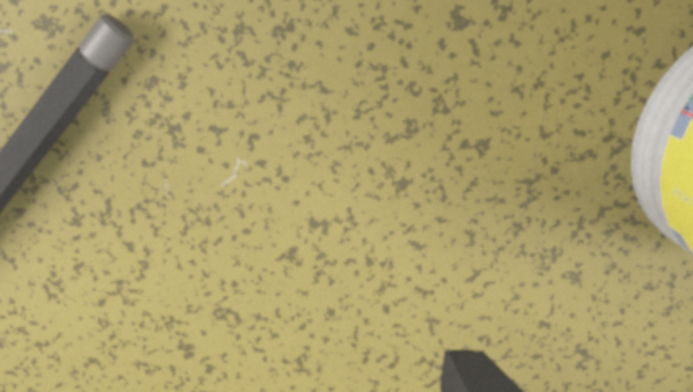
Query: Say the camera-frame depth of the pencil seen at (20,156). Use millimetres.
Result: About 158 millimetres
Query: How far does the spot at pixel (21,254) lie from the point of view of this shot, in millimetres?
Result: About 176 millimetres
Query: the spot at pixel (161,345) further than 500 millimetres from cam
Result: No
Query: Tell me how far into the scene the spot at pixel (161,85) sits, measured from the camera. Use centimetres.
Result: About 16.4 centimetres
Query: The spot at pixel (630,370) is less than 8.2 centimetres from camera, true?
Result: No
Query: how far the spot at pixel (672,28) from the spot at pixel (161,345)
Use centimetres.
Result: About 16.3 centimetres
